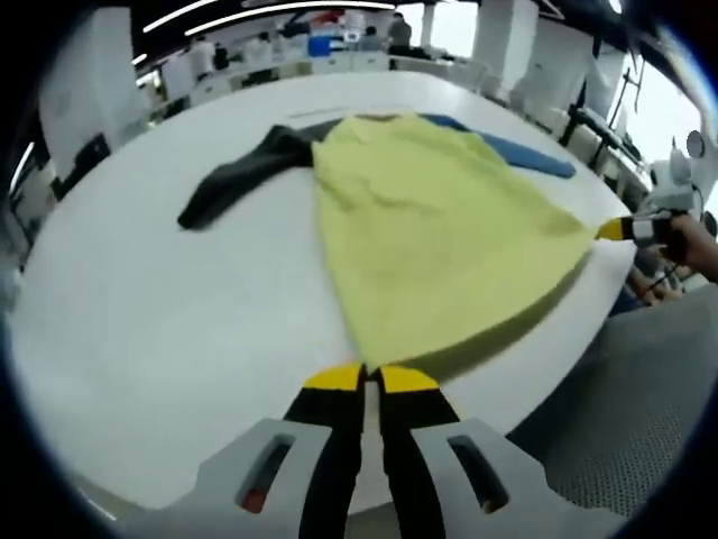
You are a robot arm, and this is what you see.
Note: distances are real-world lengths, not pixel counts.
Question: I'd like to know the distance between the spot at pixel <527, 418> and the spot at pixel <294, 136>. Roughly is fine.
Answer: approx. 39 cm

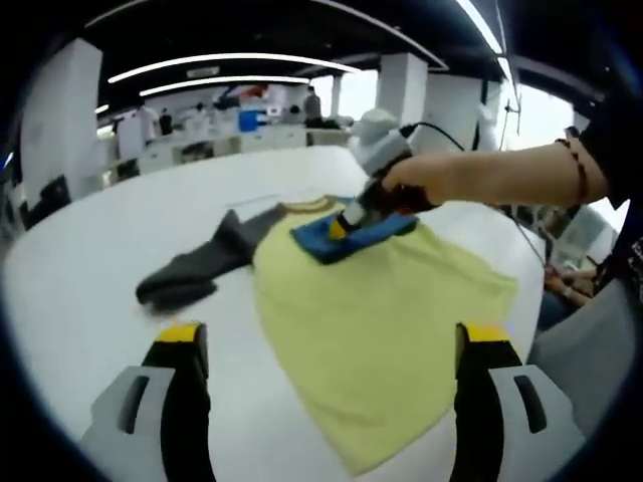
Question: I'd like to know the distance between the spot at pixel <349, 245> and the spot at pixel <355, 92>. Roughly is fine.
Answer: approx. 593 cm

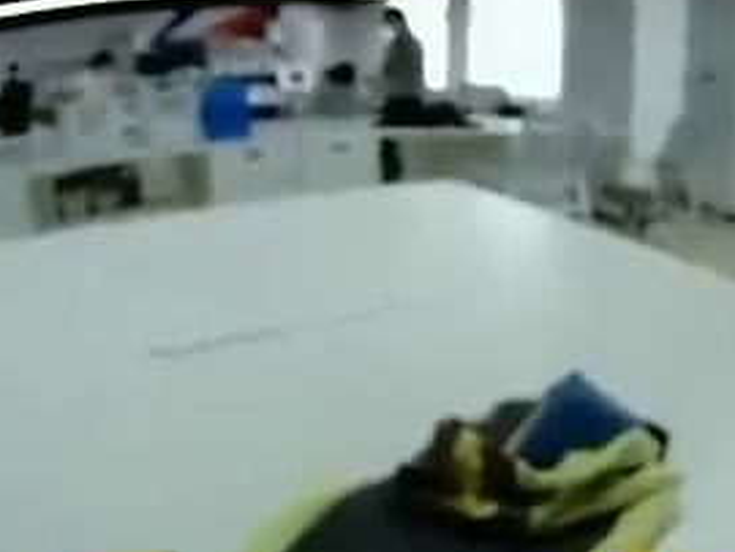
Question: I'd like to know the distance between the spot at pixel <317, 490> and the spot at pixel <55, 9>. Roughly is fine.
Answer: approx. 673 cm

